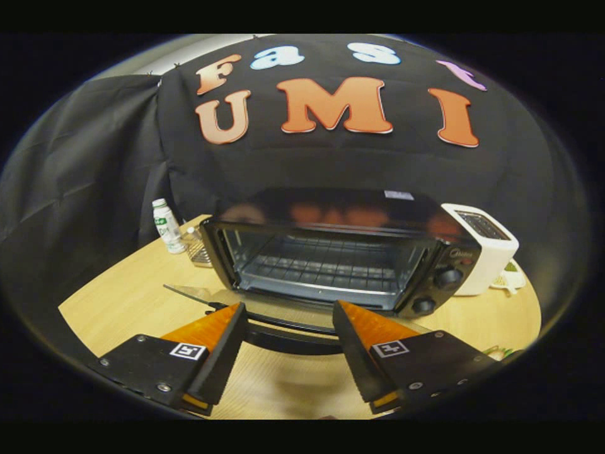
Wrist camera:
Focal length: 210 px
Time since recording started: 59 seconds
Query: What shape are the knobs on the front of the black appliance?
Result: The knobs are round.
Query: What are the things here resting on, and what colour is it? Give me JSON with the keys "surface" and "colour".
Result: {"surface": "wooden table", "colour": "light brown"}
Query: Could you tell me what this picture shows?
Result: A two-fingered gripper reaches toward a black toaster oven with its door open, with a bottle and a white appliance nearby and big letters on a dark cloth behind.
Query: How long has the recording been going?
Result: The recording has been going for 59 seconds.
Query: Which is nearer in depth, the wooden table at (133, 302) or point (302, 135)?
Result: the wooden table at (133, 302)
